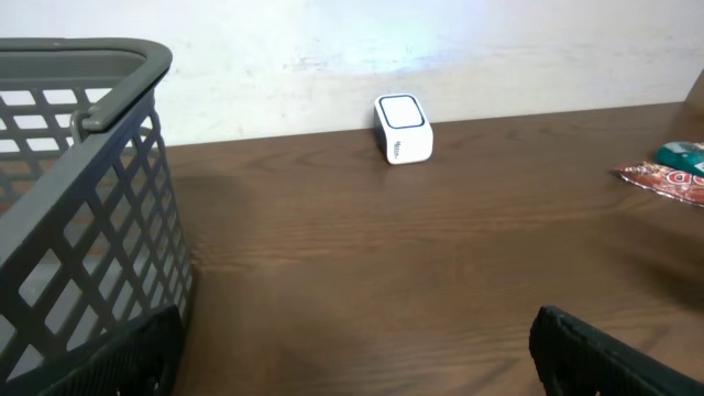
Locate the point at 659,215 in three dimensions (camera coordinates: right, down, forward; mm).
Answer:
(482, 26, 558)

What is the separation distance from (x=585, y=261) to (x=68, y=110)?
616 millimetres

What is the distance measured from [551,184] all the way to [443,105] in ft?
0.908

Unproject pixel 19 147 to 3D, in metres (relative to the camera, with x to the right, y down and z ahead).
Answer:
(-0.318, -0.048, 0.335)

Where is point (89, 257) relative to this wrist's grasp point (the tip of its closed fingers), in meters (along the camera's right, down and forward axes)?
(-0.161, 0.002, 0.120)

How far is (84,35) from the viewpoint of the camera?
0.565 metres

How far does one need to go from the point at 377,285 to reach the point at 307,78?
423 mm

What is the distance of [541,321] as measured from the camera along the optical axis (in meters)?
0.090

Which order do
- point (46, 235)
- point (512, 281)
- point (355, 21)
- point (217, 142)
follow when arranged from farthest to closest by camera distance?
1. point (217, 142)
2. point (355, 21)
3. point (512, 281)
4. point (46, 235)

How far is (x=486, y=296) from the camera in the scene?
43.9cm

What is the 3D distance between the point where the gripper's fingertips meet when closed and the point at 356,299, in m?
0.348

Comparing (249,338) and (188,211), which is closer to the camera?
(249,338)

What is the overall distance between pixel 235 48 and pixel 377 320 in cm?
51.1

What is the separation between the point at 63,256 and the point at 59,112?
21.2cm

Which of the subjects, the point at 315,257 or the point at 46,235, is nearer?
the point at 46,235

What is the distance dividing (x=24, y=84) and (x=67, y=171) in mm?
193

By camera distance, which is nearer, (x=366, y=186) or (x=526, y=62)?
(x=366, y=186)

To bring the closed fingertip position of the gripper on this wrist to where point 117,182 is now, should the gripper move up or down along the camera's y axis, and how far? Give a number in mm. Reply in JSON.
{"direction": "up", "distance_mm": 45}

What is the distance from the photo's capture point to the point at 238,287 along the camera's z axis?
0.443 meters

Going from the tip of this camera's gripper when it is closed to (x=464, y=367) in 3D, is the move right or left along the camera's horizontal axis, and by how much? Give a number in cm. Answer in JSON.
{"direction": "right", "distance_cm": 11.6}

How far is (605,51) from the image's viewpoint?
0.767 metres

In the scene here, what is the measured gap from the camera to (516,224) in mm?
538

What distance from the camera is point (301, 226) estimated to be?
0.529 metres

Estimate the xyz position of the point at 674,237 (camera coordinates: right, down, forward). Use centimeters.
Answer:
(47.1, 5.6, 52.0)

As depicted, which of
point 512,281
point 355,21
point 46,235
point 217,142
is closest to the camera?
point 46,235

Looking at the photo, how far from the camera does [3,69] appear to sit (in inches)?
11.34

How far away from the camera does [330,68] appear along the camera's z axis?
26.54 inches
